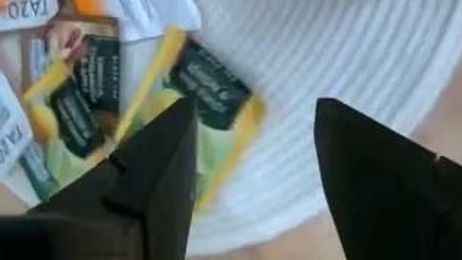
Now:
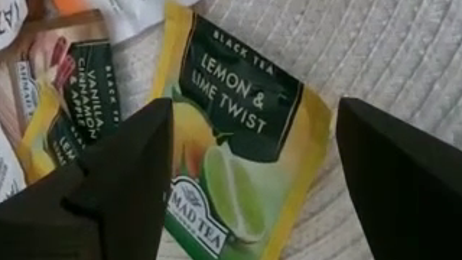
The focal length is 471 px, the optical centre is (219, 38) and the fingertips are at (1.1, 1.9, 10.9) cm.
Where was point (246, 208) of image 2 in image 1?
[205, 155]
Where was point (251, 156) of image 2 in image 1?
[214, 126]
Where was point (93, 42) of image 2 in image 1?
[105, 37]
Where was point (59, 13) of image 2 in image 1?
[77, 11]
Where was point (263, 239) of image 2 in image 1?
[213, 173]
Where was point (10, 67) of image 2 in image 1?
[23, 41]
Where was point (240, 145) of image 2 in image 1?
[208, 119]
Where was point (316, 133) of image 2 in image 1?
[254, 117]
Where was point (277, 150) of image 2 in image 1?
[230, 124]
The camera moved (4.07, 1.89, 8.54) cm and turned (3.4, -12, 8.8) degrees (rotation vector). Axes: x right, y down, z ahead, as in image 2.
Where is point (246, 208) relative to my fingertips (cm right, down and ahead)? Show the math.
In image 1: (205, 155)
Lens distortion: small
With the camera's turn undone = (205, 155) rotated by (-3.4, 12, -8.8) degrees = (326, 181)
Disparity in x = 326 - 246 = 80 px
Pixels from centre = 326 - 219 = 107 px
Depth = (focal length * move right - pixels from centre * move ahead) / disparity = (471 * 4.07 - 107 * 8.54) / 80 = (1916.97 - 913.78) / 80 = 1003.19 / 80 = 12.5 cm
Right of the camera = (x - centre x) * depth / focal length = (246 - 219) * 12.5 / 471 = 0.7 cm
Down from the camera = (y - centre y) * depth / focal length = (208 - 38) * 12.5 / 471 = 4.5 cm
From the fingertips = (right, down, depth) - fingertips = (0.7, 4.5, 12.5) - (1.1, 1.9, 10.9) = (-0.4, 2.6, 1.6) cm
Between the fingers? no
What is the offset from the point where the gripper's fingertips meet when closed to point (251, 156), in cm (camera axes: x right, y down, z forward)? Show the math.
In image 1: (214, 126)
Lens distortion: small
With the camera's turn undone = (214, 126) rotated by (-3.4, 12, -8.8) degrees = (331, 150)
Disparity in x = 331 - 251 = 80 px
Pixels from centre = 331 - 219 = 112 px
Depth = (focal length * move right - pixels from centre * move ahead) / disparity = (471 * 4.07 - 112 * 8.54) / 80 = (1916.97 - 956.48) / 80 = 960.49 / 80 = 12.0 cm
Right of the camera = (x - centre x) * depth / focal length = (251 - 219) * 12.0 / 471 = 0.8 cm
Down from the camera = (y - centre y) * depth / focal length = (156 - 38) * 12.0 / 471 = 3.0 cm
From the fingertips = (right, down, depth) - fingertips = (0.8, 3.0, 12.0) - (1.1, 1.9, 10.9) = (-0.3, 1.1, 1.1) cm
Between the fingers? maybe
